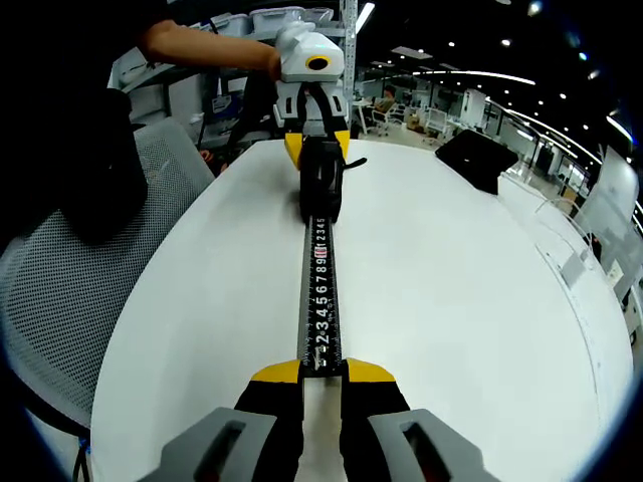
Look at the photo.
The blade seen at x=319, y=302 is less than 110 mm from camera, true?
no

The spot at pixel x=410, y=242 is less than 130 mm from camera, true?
no

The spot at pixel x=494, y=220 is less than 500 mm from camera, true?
yes

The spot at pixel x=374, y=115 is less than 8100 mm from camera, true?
yes

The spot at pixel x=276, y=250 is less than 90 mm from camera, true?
no

